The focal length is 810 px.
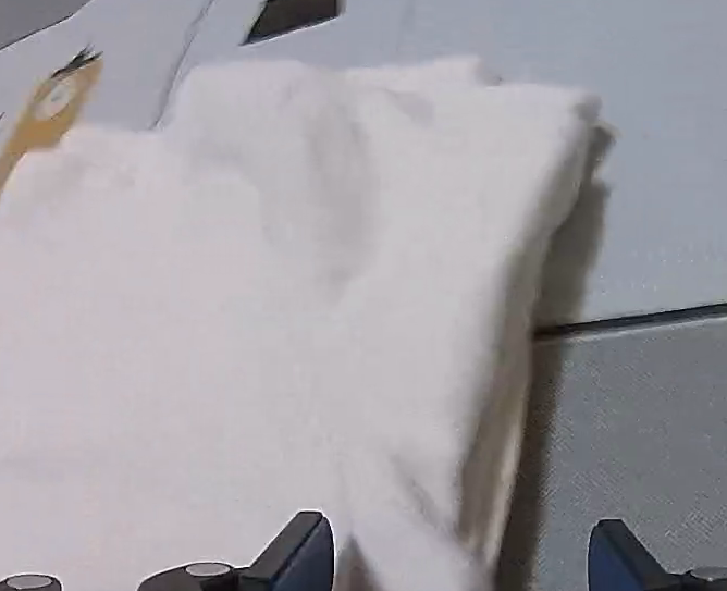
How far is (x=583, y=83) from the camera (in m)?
0.295

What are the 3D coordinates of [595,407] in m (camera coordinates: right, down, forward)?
(0.064, 0.031, 0.219)

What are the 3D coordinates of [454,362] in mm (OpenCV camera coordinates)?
(20, 15, 179)

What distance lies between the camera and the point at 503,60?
1.054 ft

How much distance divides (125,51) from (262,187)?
272 mm

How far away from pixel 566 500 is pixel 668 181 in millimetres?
113

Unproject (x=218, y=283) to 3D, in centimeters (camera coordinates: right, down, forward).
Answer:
(-4.3, -0.4, 23.8)

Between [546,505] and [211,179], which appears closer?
[546,505]

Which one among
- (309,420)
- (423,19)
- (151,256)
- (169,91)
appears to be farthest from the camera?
(169,91)

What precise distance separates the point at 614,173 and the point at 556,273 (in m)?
0.044

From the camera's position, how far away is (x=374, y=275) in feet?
0.710

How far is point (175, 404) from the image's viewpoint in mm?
214

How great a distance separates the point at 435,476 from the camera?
0.160 meters

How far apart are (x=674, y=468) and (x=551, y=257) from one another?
0.083 m

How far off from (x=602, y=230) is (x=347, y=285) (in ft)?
0.293

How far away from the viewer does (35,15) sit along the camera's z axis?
0.588 meters

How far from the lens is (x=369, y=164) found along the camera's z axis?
242 millimetres

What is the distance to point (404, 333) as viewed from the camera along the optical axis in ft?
0.655

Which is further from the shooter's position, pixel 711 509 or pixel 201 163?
pixel 201 163

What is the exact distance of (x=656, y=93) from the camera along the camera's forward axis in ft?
0.912

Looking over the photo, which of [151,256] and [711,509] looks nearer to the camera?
[711,509]

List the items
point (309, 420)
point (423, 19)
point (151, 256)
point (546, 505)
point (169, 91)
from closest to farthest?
point (309, 420)
point (546, 505)
point (151, 256)
point (423, 19)
point (169, 91)

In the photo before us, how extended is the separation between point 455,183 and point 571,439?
0.256 feet
